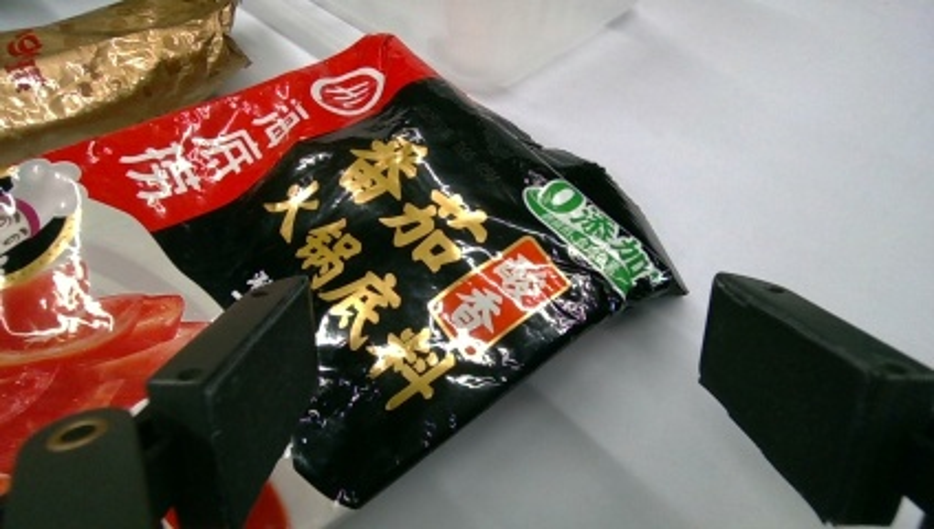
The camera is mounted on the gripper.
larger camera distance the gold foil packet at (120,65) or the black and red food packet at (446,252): the gold foil packet
